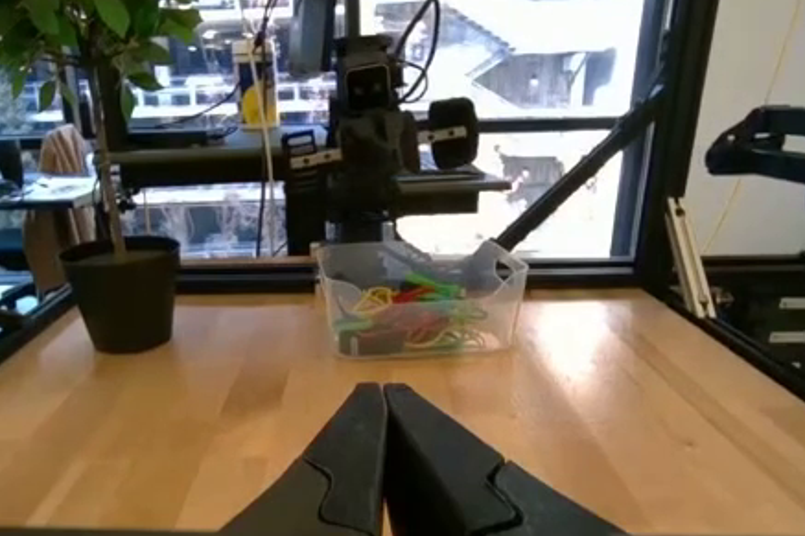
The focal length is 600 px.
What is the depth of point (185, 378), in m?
0.554
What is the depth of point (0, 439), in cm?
46.1
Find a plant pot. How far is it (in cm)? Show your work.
Position in the image: (122, 286)
Endpoints: (76, 301), (174, 289)
Apparent size = √((174 − 76)² + (301 − 289)²) = 99 px
Real size ≈ 9.6 cm
Distance from the camera = focal length × real size / apparent size = 600 × 9.6 / 99 = 58.2 cm
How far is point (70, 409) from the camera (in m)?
0.503
